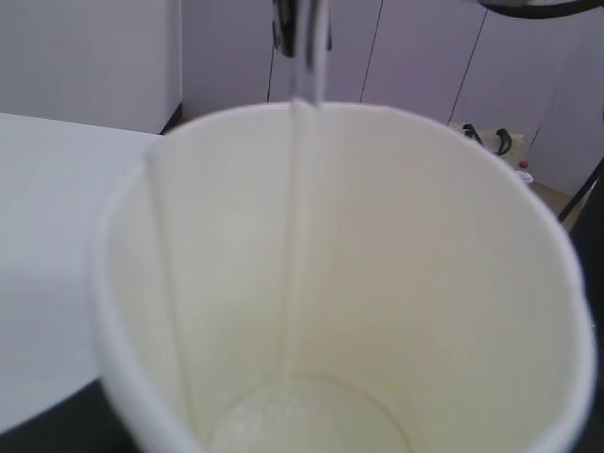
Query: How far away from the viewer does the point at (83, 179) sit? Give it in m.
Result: 0.373 m, roughly.
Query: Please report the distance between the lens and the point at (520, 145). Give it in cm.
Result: It's roughly 203.4 cm from the lens.
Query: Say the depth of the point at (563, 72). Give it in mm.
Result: It's roughly 1876 mm from the lens.
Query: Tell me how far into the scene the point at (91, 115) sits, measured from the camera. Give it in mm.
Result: It's roughly 998 mm from the lens.
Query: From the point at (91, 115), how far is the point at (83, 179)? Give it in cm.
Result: My estimate is 70.7 cm.
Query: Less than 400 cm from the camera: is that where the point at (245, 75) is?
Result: yes
